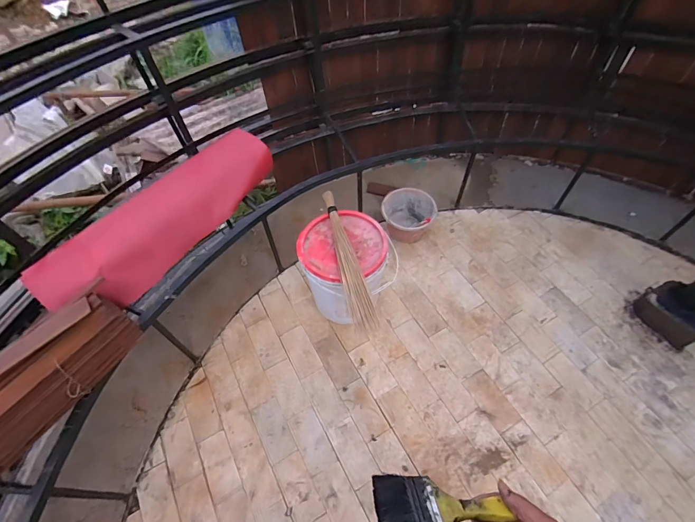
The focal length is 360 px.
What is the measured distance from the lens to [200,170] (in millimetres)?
1307

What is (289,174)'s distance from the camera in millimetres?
1922

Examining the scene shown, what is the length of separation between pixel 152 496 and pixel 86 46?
56.97 inches

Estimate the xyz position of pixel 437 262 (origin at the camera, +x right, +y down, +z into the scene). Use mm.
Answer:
(419, 6, 1683)

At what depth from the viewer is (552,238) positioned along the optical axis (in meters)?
1.800

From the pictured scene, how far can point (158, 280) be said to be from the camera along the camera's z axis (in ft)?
3.843

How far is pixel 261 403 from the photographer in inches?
51.80

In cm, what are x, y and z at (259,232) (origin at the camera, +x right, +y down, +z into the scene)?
(-43.2, -14.1, 175.8)

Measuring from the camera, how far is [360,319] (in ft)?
3.551

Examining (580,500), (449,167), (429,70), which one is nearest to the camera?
(580,500)

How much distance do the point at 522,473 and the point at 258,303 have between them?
1147mm

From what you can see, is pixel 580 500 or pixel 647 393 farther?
pixel 647 393

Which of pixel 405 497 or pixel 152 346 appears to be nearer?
pixel 405 497

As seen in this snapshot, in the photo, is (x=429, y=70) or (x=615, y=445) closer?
(x=615, y=445)

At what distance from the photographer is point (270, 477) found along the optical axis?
1.183 m

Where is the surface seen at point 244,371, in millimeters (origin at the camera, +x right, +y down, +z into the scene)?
(-397, 426, 1391)

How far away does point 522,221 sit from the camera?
184.9 centimetres

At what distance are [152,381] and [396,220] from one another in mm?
1274

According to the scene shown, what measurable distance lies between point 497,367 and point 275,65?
158.2 cm

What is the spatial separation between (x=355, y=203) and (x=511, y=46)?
3.931 ft

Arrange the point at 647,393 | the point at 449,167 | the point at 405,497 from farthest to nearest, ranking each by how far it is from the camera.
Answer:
the point at 449,167
the point at 647,393
the point at 405,497

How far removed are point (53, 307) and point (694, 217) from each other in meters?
2.985

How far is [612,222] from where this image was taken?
6.251ft
